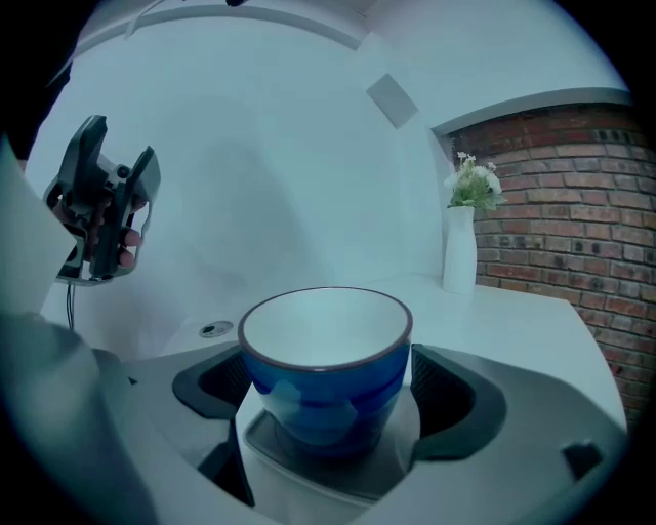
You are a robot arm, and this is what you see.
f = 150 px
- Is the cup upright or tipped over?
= The cup is upright, with its open top facing up.
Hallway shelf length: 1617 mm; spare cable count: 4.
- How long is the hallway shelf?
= 1617 mm
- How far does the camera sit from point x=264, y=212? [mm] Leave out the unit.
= 369
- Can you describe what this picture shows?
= A wide-angle view over a white table shows a blue cup with a white inside between the gripper's jaws, a vase of flowers by a brick wall, and a hand holding a grey and black device on the left.
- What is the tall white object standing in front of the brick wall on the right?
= It is a white vase with white flowers and green leaves in it.
